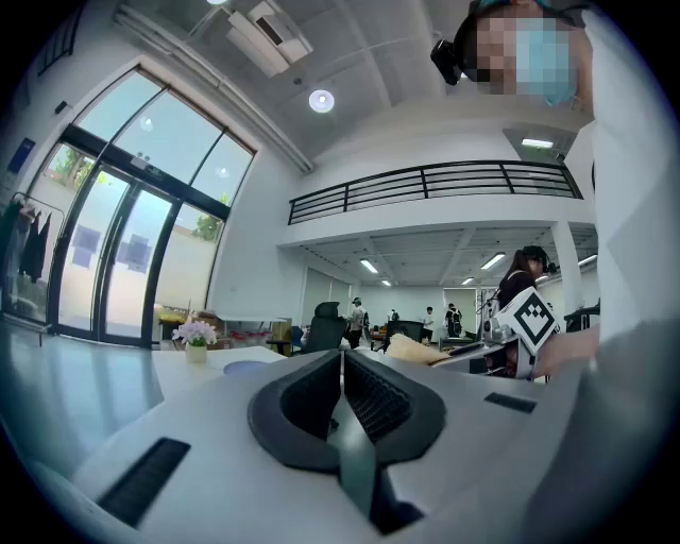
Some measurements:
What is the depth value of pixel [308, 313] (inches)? approx. 178.8 in
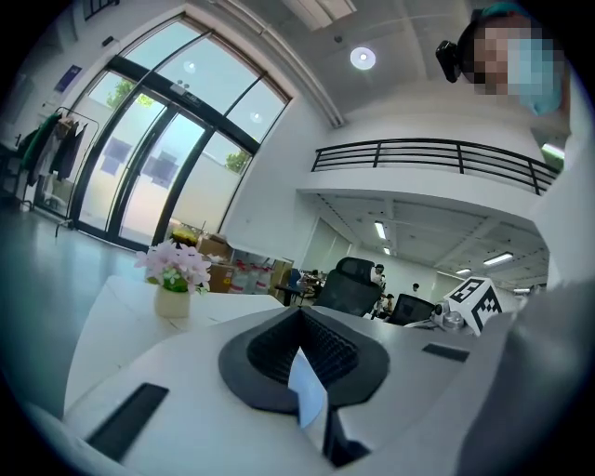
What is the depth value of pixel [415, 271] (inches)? approx. 170.4 in
